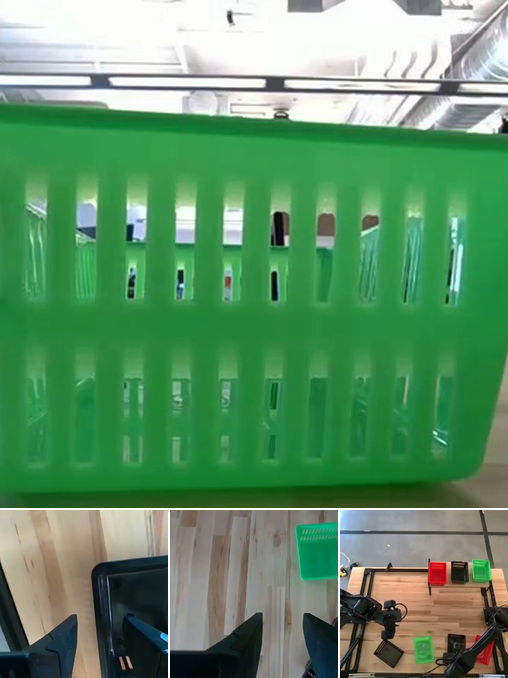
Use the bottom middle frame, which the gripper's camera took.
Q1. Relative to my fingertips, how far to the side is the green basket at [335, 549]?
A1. Right 13.8 cm

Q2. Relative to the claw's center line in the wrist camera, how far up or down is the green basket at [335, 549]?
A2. Up 2.7 cm

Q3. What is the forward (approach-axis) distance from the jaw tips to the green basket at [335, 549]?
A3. 28.0 cm

